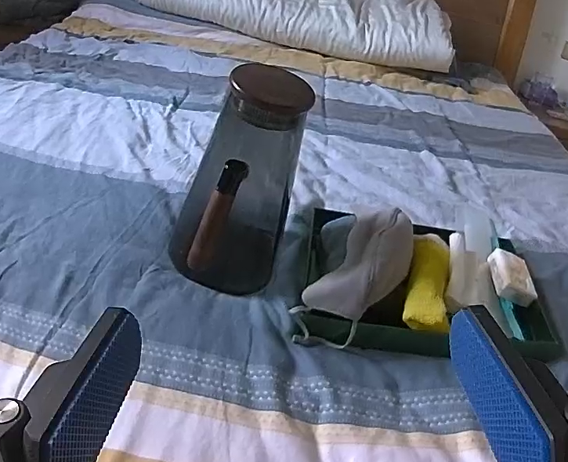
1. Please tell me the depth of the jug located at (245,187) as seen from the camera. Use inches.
19.3 inches.
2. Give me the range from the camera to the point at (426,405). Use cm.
45.1 centimetres.
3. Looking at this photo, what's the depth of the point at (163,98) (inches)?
40.5 inches.
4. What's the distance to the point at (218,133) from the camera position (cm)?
49.5 centimetres.
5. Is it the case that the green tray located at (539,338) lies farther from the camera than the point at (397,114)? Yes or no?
No.
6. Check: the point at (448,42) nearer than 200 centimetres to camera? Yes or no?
Yes.
